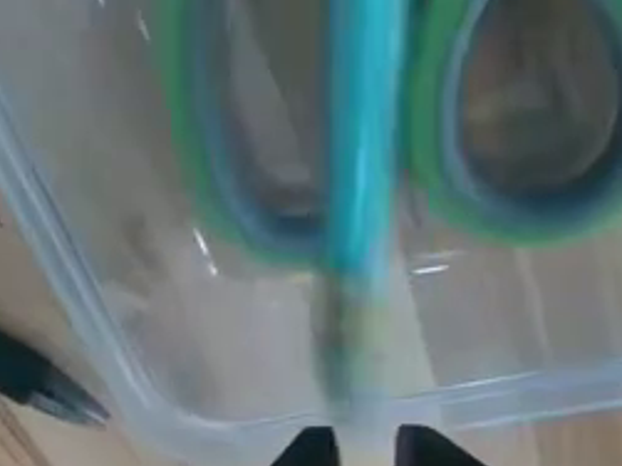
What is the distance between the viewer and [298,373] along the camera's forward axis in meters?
0.163

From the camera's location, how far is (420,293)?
150 millimetres

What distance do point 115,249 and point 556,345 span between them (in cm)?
8.6

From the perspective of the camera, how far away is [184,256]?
0.494 feet

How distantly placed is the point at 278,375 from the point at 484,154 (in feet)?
0.204

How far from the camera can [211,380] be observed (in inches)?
6.50

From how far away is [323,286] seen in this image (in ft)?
0.497

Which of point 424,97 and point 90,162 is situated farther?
point 90,162

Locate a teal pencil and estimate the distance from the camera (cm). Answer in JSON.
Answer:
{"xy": [363, 145], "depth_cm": 10.7}

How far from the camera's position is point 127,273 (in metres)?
0.153

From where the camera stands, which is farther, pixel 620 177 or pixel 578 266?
pixel 578 266

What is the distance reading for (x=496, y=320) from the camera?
0.500 ft

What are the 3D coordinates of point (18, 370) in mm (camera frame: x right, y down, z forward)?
(-59, 28, 159)

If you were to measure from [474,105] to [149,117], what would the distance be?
5.3cm

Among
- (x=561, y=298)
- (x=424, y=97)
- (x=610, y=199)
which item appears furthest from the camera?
(x=561, y=298)

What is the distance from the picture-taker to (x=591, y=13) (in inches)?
4.75

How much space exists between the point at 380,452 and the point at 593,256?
0.062 metres

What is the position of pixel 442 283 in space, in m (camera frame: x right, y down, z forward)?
(0.024, 0.010, 0.149)

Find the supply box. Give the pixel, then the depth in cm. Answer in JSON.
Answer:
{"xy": [519, 368], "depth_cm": 15.7}
